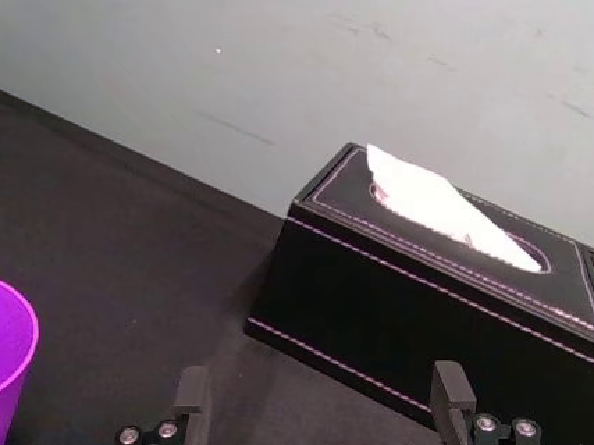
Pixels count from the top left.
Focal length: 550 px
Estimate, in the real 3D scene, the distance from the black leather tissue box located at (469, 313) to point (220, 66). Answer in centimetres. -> 52.8cm
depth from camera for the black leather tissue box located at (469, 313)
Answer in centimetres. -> 27.9cm
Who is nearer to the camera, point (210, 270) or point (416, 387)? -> point (416, 387)
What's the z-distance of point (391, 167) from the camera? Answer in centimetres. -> 33.4cm
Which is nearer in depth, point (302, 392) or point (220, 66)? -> point (302, 392)
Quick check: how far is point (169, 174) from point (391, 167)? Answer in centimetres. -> 21.3cm
